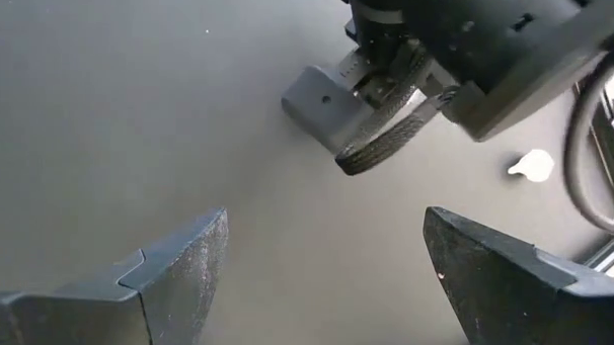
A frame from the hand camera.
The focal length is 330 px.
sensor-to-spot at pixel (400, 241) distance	0.32m.
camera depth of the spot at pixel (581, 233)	0.41m.
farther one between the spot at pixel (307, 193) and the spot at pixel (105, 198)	The spot at pixel (307, 193).
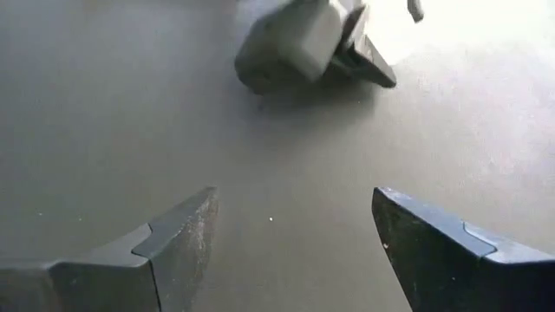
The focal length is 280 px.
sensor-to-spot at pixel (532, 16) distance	0.29m.
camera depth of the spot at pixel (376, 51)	0.19m.
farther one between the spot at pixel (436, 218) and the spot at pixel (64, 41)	The spot at pixel (64, 41).
